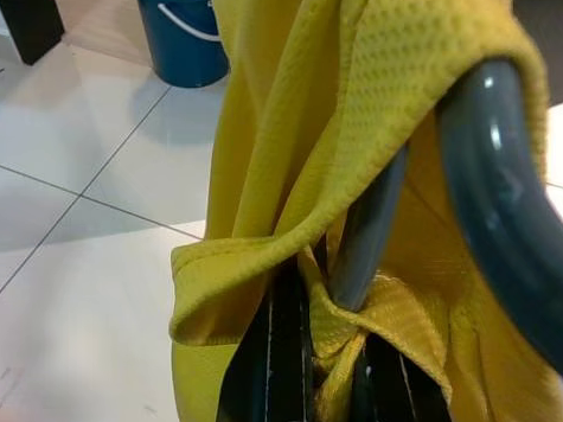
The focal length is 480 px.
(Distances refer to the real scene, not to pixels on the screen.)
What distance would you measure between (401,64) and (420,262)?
4.4cm

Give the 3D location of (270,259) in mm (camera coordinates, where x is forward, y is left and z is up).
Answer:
(73, 2, -7)

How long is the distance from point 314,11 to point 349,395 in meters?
0.055

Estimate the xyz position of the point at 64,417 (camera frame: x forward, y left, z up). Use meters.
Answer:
(0.819, 0.376, -0.359)

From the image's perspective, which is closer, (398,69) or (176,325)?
(398,69)

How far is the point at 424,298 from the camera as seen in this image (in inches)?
3.59

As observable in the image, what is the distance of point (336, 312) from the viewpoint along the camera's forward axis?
0.072m

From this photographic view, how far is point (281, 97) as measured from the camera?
0.077m

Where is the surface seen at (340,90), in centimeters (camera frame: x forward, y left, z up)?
(6.4, -0.8, 1.6)

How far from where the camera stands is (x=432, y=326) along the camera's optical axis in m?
0.087

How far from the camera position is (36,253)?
38.00 inches

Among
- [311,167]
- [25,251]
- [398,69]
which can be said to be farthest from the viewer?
[25,251]

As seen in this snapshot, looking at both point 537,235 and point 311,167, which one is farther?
point 311,167

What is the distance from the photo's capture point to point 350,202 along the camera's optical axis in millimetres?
61

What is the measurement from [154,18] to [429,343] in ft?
3.967

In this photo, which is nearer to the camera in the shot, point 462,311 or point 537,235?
point 537,235

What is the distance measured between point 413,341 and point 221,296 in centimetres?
3.5

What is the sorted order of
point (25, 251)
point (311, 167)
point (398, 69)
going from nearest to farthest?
point (398, 69), point (311, 167), point (25, 251)

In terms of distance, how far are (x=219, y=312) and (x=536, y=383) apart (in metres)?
0.060

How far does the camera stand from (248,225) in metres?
0.097

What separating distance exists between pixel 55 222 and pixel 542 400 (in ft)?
3.485

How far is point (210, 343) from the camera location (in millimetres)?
101

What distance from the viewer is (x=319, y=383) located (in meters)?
0.074
